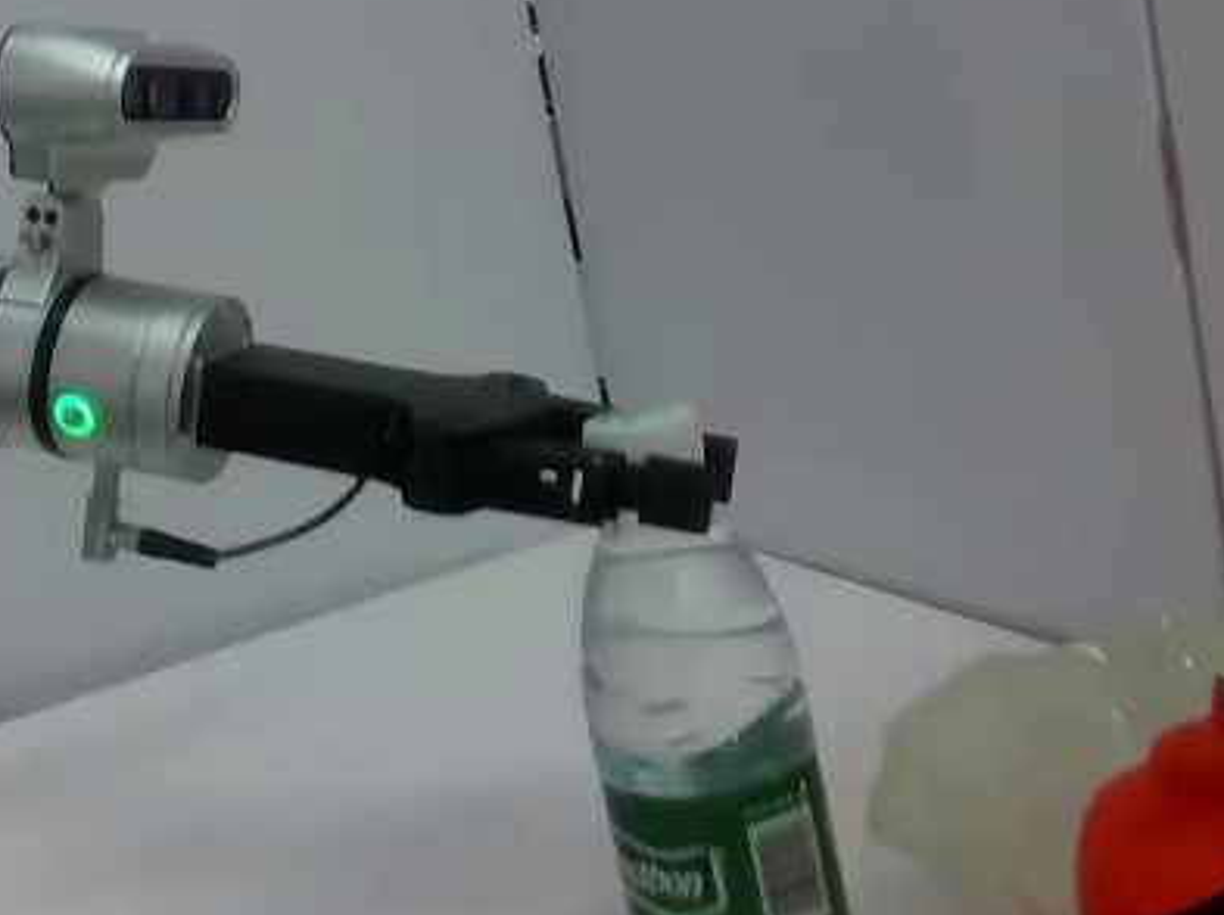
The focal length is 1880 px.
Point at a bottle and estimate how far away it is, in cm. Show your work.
Pixel: (699, 708)
Endpoints: (603, 782), (814, 742)
Apparent span = √((814 − 603)² + (782 − 742)²) = 215 px
True span ≈ 5.7 cm
Distance from the camera = focal length × true span ÷ apparent span = 1880 × 5.7 ÷ 215 = 49.8 cm
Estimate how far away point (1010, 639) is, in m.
0.78
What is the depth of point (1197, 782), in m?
0.50
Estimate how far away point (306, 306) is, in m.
0.98
